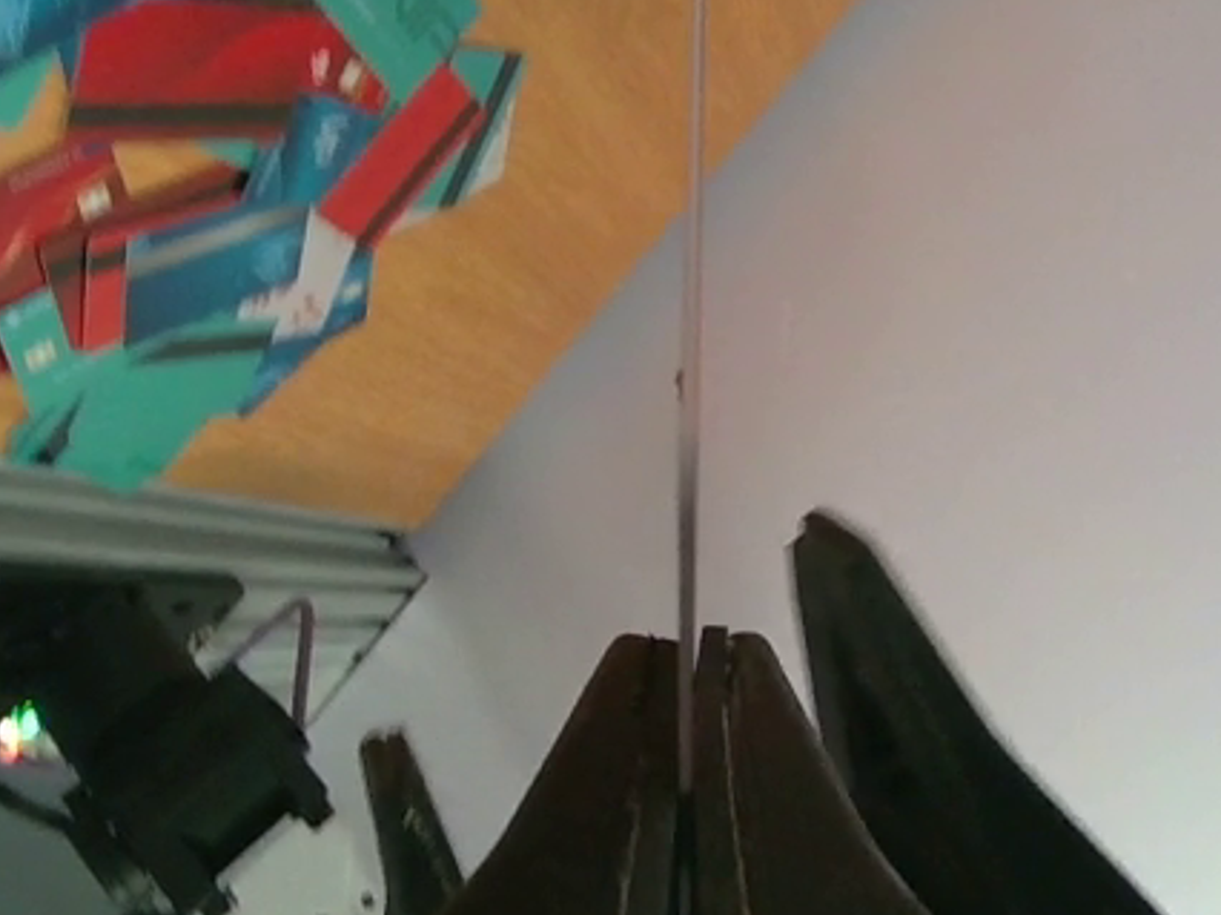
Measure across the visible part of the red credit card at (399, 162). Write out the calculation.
Actual span ≈ 8.3 cm
Edge pixels: (343, 231), (462, 87)
Span in pixels = √((462 − 343)² + (231 − 87)²) = 187 px
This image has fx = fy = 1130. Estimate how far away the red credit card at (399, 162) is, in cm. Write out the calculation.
Distance from the camera = focal length × actual span ÷ span in pixels = 1130 × 8.3 ÷ 187 = 50.2 cm
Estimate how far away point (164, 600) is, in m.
0.549
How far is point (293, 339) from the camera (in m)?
0.520
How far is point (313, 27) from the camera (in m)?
0.412
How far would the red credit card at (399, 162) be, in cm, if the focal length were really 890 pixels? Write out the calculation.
Distance from the camera = focal length × actual span ÷ span in pixels = 890 × 8.3 ÷ 187 = 39.5 cm
